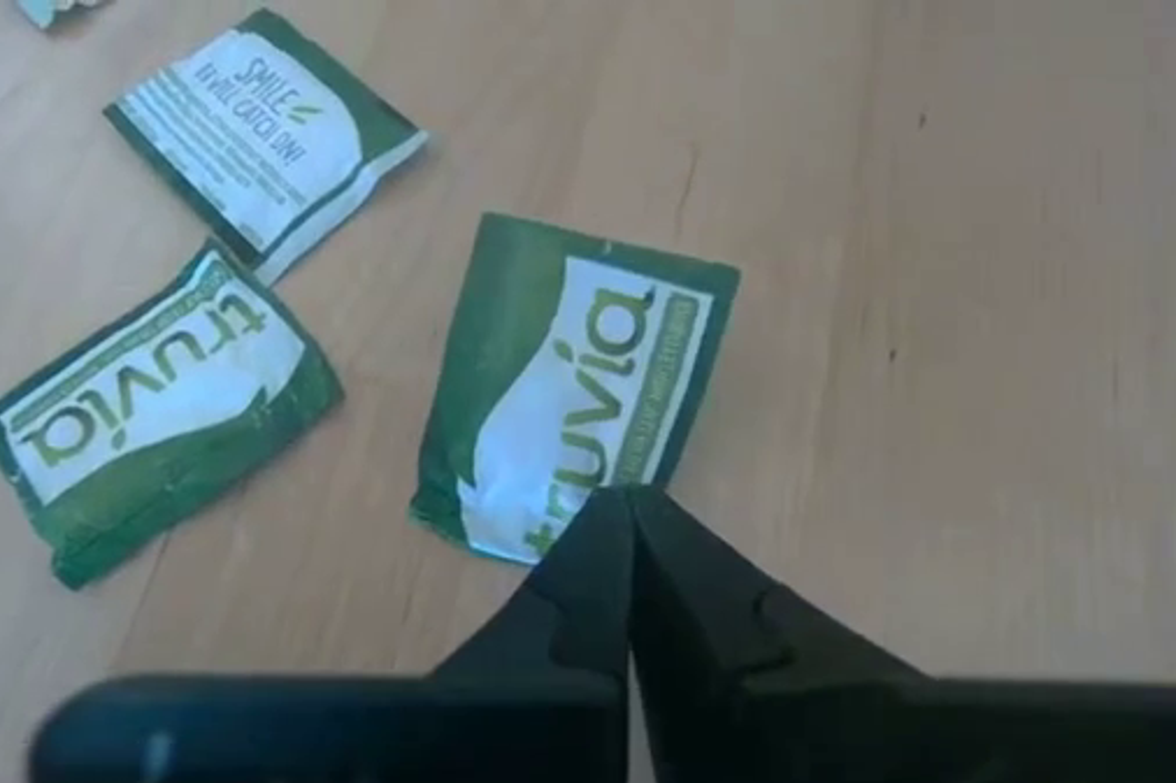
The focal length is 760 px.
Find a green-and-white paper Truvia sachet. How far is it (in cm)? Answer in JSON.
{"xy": [572, 382], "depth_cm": 11.3}
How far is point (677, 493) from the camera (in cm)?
11.4
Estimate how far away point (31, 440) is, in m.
0.122
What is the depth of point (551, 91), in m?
0.141
